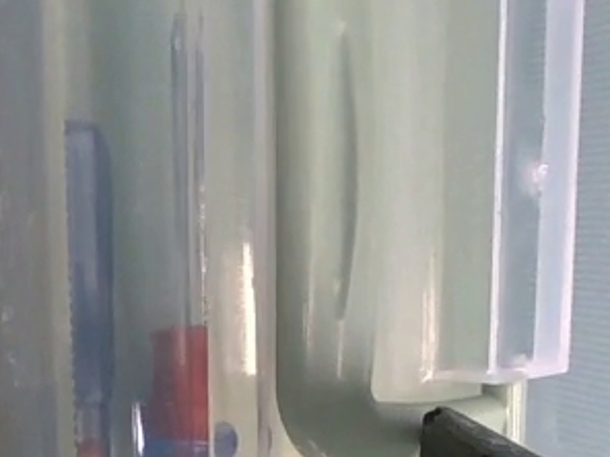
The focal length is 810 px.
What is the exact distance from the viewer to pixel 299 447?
14.7 centimetres

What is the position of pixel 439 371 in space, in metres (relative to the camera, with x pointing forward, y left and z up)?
(0.156, -0.025, -0.028)

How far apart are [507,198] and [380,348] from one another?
38 millimetres

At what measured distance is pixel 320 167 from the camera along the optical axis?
0.143 meters

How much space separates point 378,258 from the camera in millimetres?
149

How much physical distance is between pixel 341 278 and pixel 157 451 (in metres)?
0.045

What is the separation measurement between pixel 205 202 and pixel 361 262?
0.099 feet

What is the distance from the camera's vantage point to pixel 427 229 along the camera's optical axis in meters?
0.155

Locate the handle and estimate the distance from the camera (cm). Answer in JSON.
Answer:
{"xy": [353, 211], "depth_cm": 14.6}

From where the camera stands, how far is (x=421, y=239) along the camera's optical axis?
0.507ft

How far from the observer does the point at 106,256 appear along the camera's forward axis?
0.136 meters

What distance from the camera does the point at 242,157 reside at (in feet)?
0.465

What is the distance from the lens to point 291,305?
14.4cm

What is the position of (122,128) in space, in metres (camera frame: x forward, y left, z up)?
(0.137, 0.031, 0.017)

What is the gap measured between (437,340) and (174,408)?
0.052 metres
